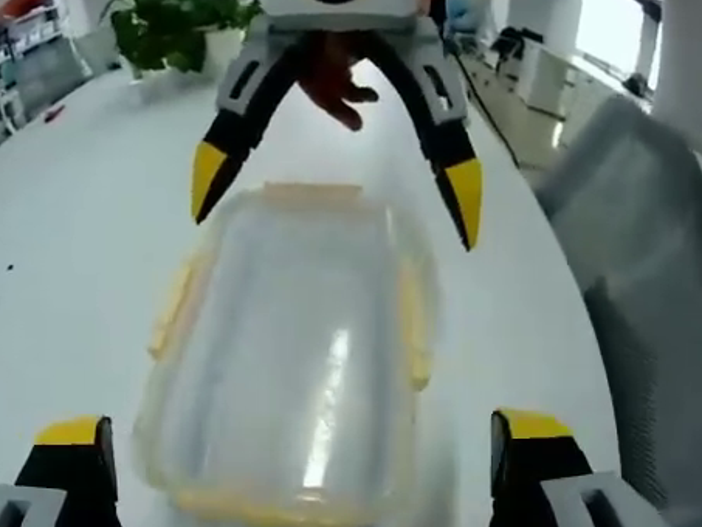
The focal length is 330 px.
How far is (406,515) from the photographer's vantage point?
0.465 ft

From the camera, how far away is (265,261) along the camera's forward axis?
25.5 centimetres

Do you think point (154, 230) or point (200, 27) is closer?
point (154, 230)

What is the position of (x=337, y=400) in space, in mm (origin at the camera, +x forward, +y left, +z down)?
(187, 7, 83)

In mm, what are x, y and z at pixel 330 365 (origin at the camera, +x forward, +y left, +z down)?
(203, 12, 65)

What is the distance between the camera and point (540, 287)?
260 millimetres

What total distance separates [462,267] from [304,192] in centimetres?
16.5

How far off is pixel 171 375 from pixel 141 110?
55.6 cm

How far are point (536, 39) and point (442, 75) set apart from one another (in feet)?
13.72

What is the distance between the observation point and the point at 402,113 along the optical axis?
1.569 ft

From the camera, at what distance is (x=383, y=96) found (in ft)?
1.72

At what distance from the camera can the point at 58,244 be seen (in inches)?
9.83

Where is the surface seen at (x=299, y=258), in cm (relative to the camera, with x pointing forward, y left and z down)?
(26.1, 4.1, -0.4)

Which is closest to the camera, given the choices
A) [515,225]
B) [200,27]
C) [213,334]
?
[213,334]

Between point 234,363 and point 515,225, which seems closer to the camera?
point 234,363

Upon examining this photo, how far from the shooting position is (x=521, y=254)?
11.18 inches

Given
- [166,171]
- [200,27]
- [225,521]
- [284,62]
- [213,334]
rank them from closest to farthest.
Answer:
[225,521], [284,62], [213,334], [166,171], [200,27]

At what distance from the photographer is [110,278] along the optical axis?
229 mm

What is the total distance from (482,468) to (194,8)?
0.74m

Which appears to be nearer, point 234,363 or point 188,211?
point 234,363

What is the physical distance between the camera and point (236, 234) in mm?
274

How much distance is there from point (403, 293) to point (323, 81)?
16.1 centimetres

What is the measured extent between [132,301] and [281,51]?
212 mm
